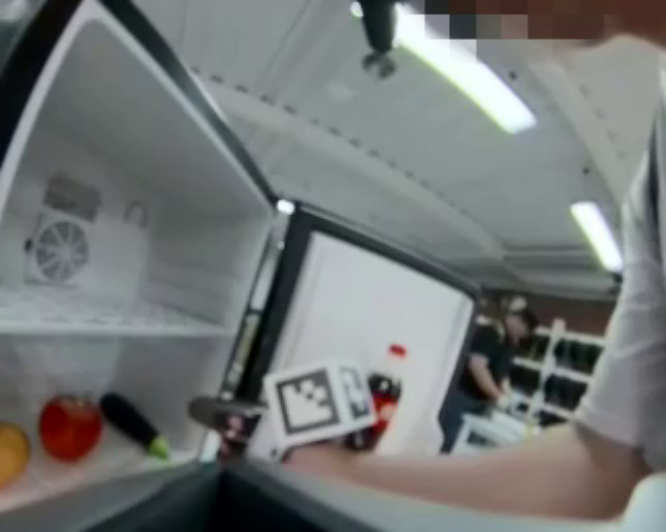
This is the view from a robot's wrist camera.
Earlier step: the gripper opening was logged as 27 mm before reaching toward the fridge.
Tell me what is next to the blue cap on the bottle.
The bottle's cap is red, not blue.
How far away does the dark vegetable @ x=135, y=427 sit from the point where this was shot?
347 millimeters
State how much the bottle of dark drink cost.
Can't tell its price from the photo.
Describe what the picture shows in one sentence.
A tilted view shows an open fridge with a red round item, a yellowish round item and a dark eggplant-like item inside, while an arm reaches across near a black-and-white marker cube and a red-capped bottle, with another person in the background.
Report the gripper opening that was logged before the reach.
27 mm
